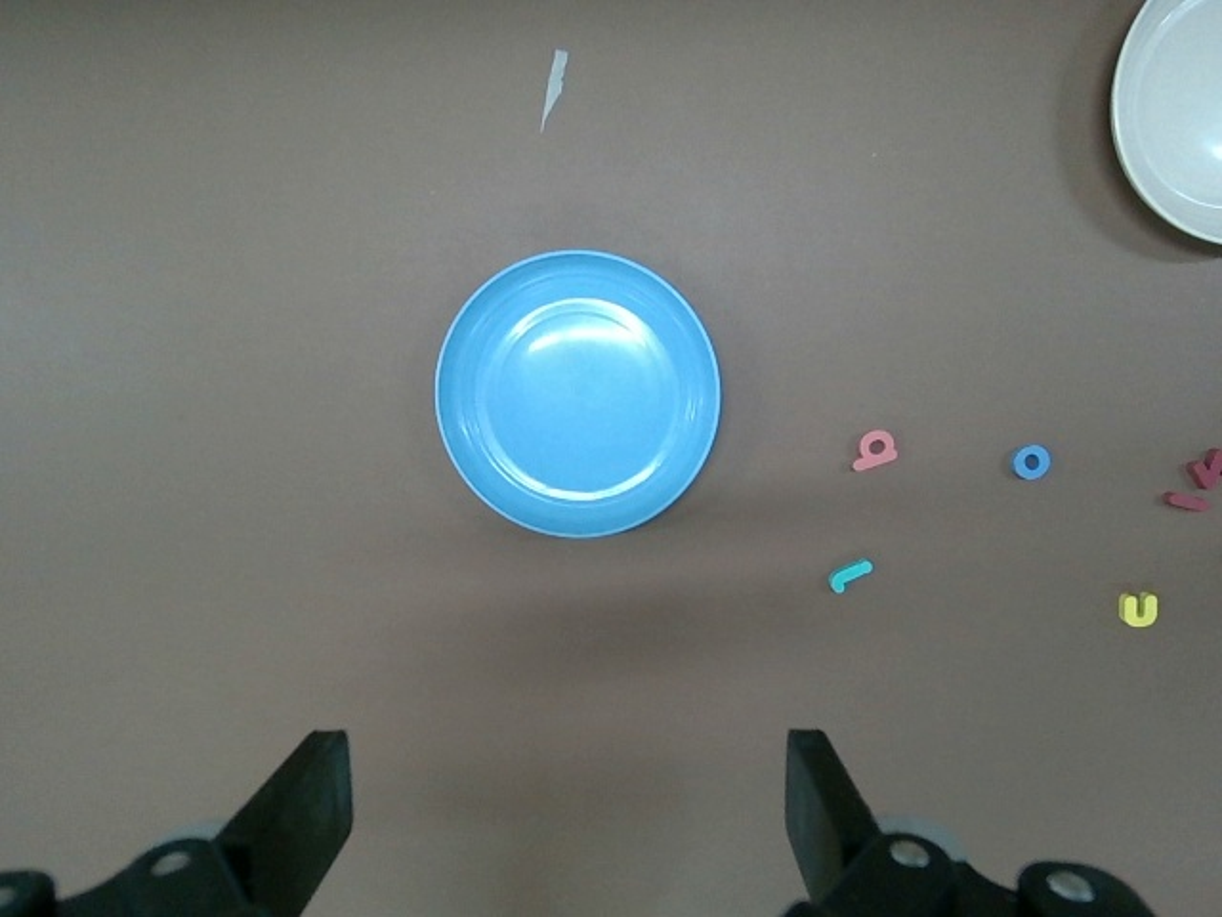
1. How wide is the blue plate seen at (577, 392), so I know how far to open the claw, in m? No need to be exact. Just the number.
0.20
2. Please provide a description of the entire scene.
A blue plate rests on a plain brownish-grey surface, with part of a white dish visible in the upper right corner. Several small colourful pieces, some shaped like letters, are scattered to the right of the plate, and a thin pale scrap lies above it. Two dark gripper fingers extend into view along the bottom edge.
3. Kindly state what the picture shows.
The picture shows a blue plate, part of a white dish, a pale scrap and several small colourful pieces on a brownish-grey surface, with two dark gripper fingers at the bottom.
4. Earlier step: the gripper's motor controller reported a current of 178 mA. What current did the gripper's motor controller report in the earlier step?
The motor controller reported a current of 178 mA.
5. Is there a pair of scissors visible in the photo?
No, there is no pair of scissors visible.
